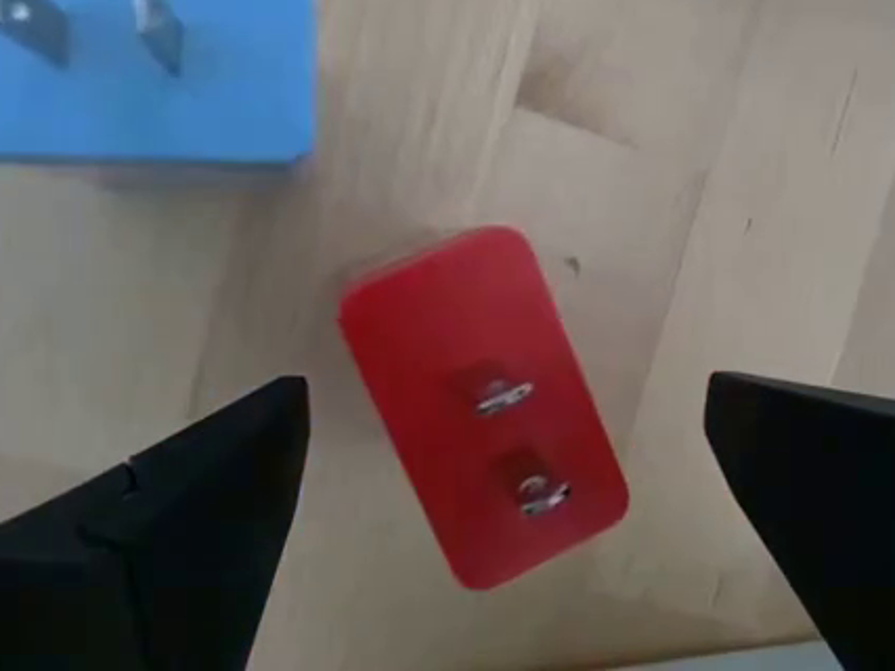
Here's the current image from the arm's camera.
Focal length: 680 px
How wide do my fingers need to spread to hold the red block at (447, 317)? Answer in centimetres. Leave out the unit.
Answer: 2.7
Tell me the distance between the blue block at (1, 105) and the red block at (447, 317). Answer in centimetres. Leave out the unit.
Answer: 5.7
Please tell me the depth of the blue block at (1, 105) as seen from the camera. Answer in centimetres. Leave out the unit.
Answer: 7.6
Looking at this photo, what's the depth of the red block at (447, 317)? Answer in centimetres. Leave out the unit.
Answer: 8.8
